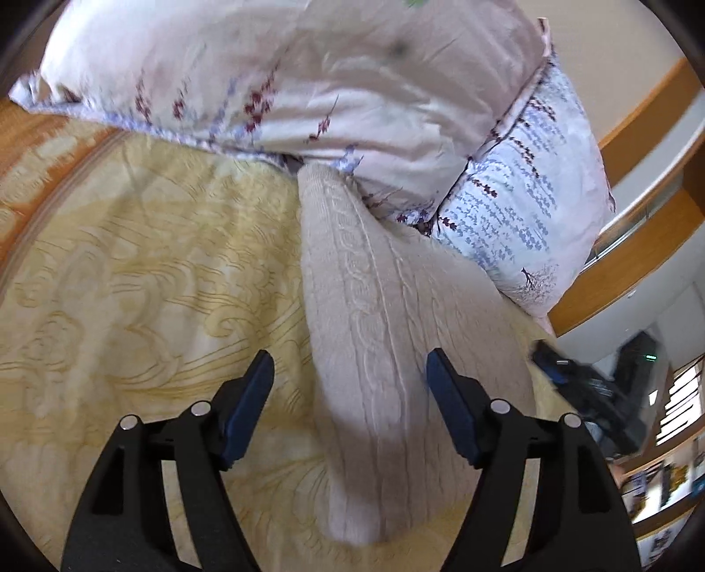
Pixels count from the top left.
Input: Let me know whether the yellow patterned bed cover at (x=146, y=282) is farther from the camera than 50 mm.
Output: yep
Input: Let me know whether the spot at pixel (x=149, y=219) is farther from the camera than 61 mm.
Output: yep
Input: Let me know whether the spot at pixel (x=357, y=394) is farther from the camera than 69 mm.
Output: yep
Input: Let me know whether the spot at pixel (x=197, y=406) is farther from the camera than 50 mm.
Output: yep
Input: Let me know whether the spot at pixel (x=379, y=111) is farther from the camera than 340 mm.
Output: nope
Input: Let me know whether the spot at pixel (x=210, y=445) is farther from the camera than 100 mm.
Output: nope
